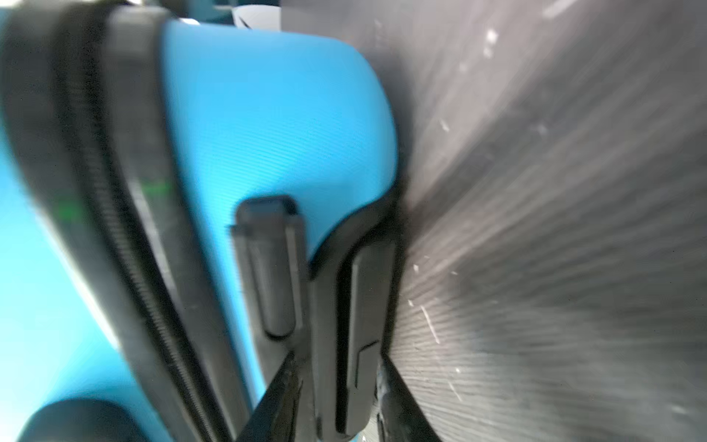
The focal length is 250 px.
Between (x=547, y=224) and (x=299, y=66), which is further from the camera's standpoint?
(x=299, y=66)

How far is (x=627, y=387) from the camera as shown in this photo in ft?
0.167

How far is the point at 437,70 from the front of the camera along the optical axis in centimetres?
8.9

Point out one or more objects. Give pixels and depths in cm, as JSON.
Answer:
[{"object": "black handle", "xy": [367, 302], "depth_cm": 11.3}]

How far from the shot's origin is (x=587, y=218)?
0.053m

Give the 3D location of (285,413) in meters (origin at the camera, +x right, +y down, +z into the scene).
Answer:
(-0.015, 0.049, 0.068)

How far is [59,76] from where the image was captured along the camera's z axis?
61mm

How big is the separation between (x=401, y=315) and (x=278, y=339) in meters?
0.079

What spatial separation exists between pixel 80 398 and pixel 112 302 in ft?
0.156

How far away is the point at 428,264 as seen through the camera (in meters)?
0.111

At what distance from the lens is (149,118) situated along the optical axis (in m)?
0.067

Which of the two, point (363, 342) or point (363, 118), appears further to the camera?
point (363, 342)

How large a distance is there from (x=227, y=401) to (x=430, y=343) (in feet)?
0.308

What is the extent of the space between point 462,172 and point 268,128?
0.214 feet

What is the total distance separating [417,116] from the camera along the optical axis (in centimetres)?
10.3

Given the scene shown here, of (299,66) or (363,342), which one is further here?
(363,342)

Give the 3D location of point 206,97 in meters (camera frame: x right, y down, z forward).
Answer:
(-0.039, -0.034, 0.073)

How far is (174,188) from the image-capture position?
70mm
